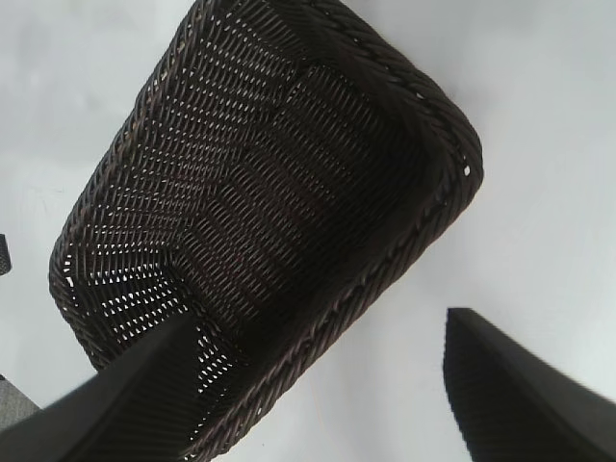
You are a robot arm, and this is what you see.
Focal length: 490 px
> Please estimate how far point (320, 385) lies from point (400, 234). In centimetres, please. No need to be exact.
18 cm.
> Identify whichever of point (284, 319) and point (574, 284) lies farther from the camera.
Point (284, 319).
> What distance is point (392, 145) from the camera at, in centimetres? No need to be exact.
33 cm.
> From the camera, how far is point (440, 253), in centimetres? No need to be exact.
32 cm.
